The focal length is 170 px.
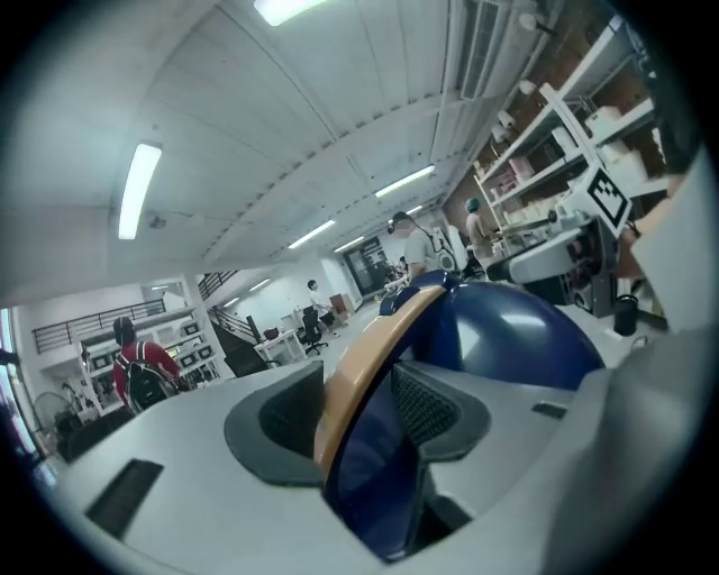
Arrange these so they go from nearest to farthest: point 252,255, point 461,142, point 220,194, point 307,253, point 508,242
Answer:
point 220,194 < point 508,242 < point 461,142 < point 252,255 < point 307,253

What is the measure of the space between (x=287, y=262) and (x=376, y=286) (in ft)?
9.506

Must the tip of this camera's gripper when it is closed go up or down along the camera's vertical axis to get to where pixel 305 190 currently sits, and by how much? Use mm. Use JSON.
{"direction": "up", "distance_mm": 1532}

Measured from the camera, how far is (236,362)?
1865mm

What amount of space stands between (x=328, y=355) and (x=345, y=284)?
2.543m

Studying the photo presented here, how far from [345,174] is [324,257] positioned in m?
2.722

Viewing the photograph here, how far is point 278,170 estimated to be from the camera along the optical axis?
1.806 metres

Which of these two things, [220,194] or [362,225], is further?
[362,225]

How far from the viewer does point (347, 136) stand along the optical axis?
1699 mm

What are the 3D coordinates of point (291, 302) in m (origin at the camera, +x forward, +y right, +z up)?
(4.840, -1.965, -0.639)

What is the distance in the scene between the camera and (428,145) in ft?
7.941

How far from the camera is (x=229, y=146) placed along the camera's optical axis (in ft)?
3.694

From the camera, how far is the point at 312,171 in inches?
75.67

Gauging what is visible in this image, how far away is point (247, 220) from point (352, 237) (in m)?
3.299

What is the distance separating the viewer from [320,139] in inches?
64.24

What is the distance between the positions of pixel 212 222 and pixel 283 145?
1.593 meters

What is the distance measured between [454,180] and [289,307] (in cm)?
606.9

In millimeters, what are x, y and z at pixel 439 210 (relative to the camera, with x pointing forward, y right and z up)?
(5122, 2763, 2380)

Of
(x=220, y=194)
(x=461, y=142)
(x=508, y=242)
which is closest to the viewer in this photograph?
(x=220, y=194)

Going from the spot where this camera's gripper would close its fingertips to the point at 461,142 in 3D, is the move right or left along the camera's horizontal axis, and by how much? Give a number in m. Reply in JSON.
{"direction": "right", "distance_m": 2.070}

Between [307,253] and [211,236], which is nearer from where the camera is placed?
[211,236]

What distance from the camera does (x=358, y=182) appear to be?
116.85 inches

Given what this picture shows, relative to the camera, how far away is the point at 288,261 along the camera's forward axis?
15.463 ft

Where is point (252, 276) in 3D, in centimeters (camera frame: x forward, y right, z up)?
(444.2, -303.9, 12.9)

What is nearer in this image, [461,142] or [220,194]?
[220,194]

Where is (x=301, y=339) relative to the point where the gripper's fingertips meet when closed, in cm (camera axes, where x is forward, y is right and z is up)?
(346.3, -125.5, -125.6)

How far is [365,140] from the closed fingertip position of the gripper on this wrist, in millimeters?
2400
